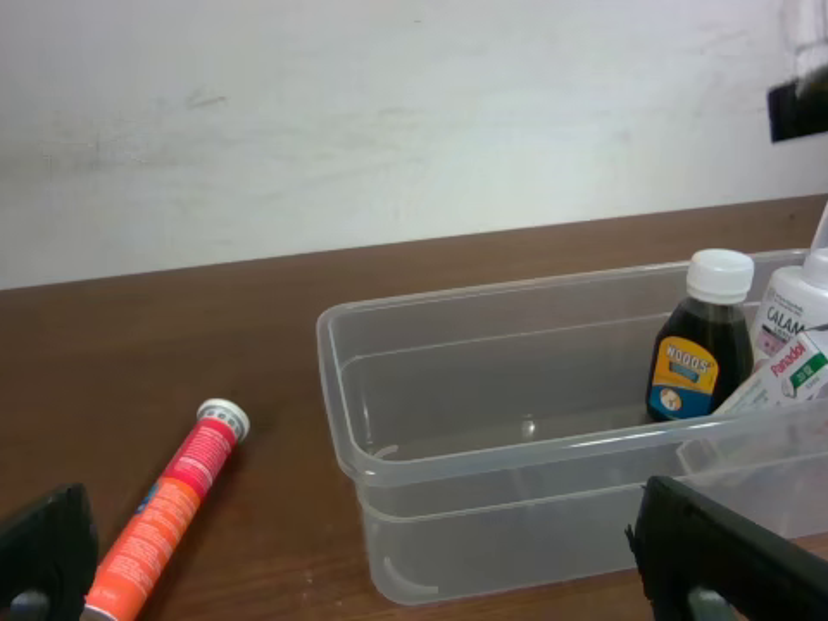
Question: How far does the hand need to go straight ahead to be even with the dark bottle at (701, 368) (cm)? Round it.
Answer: 20 cm.

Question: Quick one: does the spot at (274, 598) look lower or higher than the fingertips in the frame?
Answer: Lower.

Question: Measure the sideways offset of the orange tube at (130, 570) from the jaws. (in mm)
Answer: Left by 112 mm.

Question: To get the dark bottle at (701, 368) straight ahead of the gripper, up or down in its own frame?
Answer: Down.

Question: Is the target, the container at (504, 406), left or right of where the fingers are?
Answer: Right.

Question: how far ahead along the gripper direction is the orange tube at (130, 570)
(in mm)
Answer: 109 mm.

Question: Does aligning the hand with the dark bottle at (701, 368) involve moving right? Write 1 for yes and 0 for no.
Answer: 1

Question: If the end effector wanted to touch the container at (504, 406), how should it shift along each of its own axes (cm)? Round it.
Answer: Right by 9 cm; down by 14 cm; forward by 23 cm.

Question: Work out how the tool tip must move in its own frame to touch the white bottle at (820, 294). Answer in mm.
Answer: Right by 243 mm; down by 50 mm; forward by 203 mm.

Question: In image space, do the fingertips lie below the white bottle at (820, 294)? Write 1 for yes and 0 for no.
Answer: 1.

